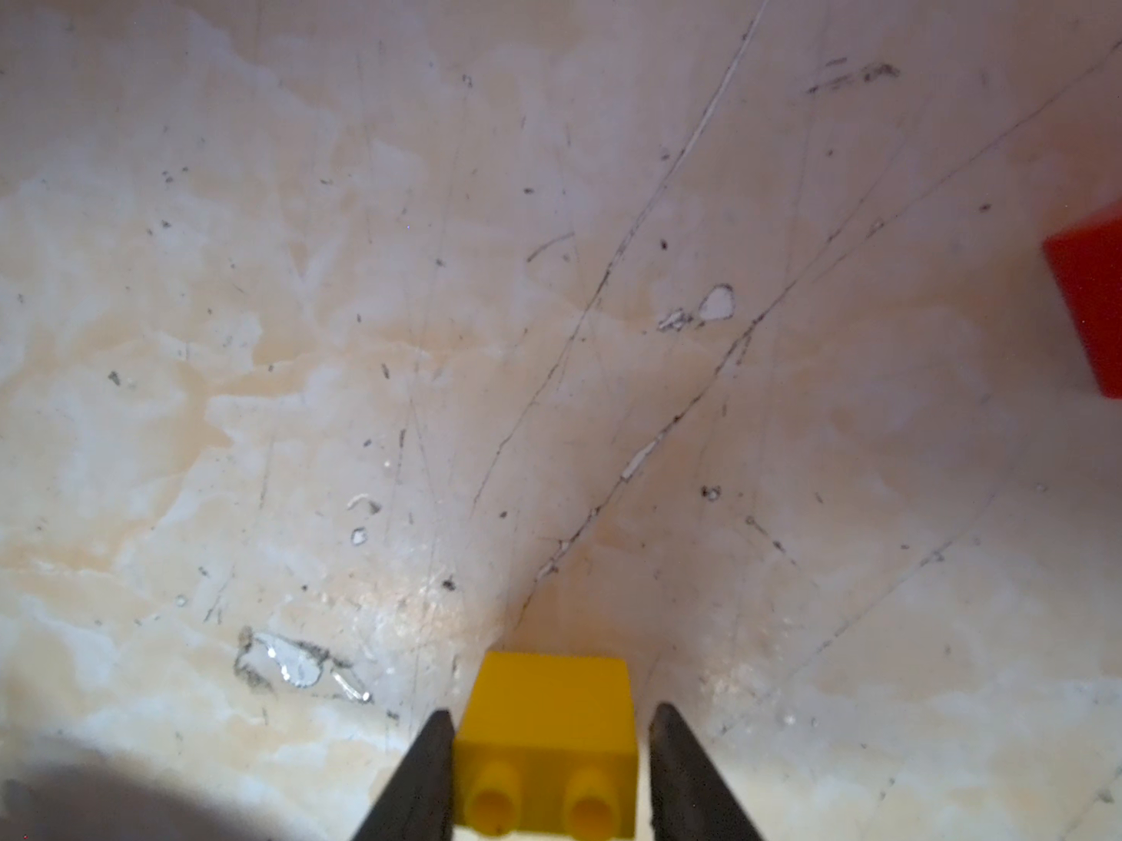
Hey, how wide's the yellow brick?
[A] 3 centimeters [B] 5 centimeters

A

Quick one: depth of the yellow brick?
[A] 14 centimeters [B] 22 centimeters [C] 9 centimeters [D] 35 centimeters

C

